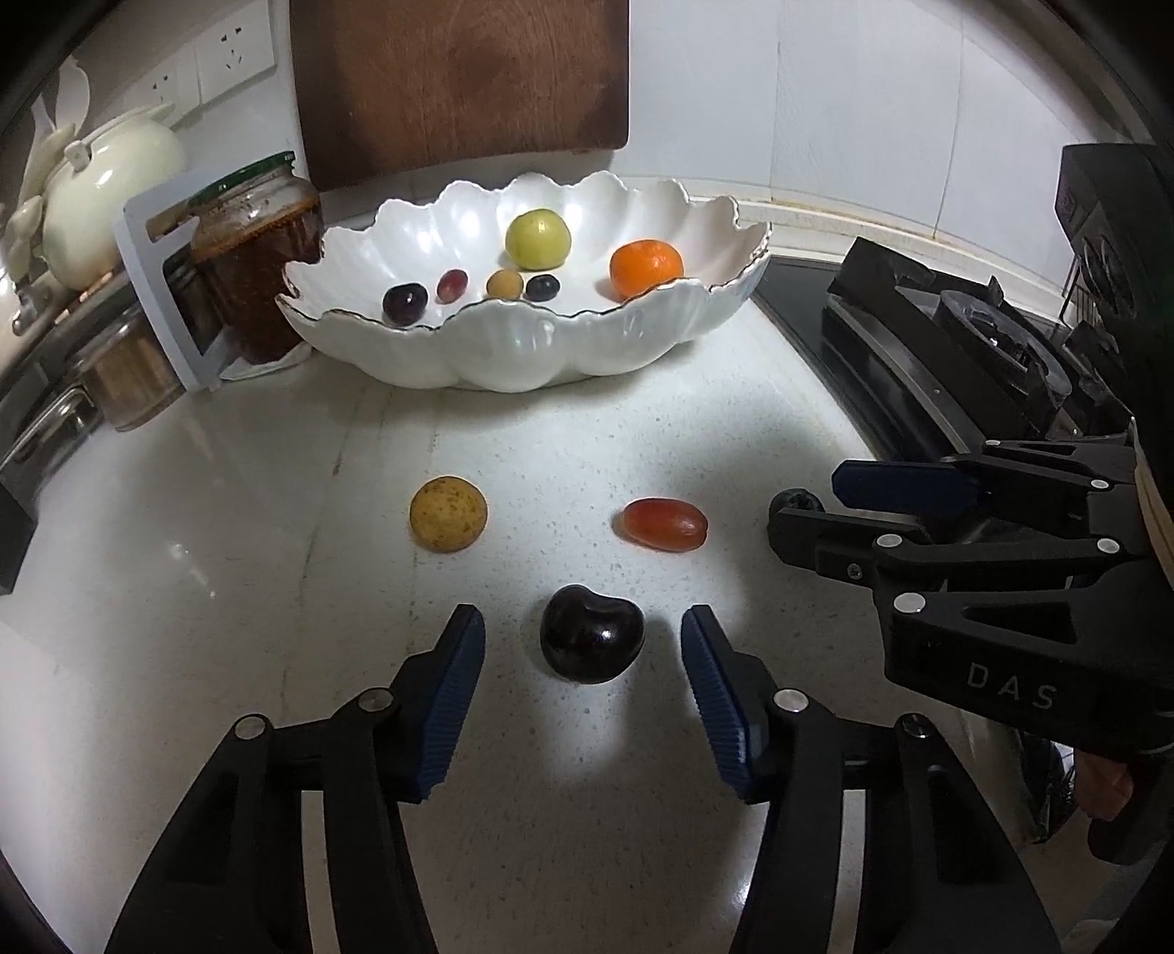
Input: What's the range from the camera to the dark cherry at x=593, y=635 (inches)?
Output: 4.6 inches.
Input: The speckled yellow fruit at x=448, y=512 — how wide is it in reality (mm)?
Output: 28 millimetres.
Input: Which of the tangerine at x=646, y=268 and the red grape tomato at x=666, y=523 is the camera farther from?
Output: The tangerine.
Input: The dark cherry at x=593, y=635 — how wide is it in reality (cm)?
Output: 2.8 centimetres.
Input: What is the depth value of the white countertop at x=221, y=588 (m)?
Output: 0.148 metres.
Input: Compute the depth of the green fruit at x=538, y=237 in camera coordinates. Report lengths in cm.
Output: 27.5 centimetres.
